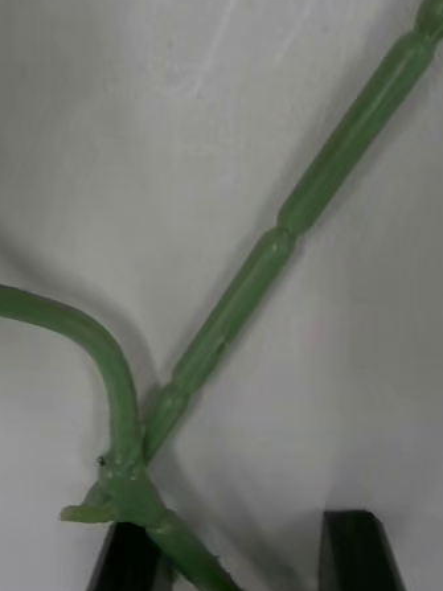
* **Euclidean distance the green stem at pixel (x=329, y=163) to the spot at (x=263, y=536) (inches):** 2.7
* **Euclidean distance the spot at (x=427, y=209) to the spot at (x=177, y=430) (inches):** 2.1
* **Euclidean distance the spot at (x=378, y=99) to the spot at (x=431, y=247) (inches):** 0.9
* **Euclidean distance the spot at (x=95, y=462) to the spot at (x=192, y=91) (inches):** 2.5
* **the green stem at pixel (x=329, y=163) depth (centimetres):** 7.1
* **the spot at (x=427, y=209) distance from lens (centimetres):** 7.3
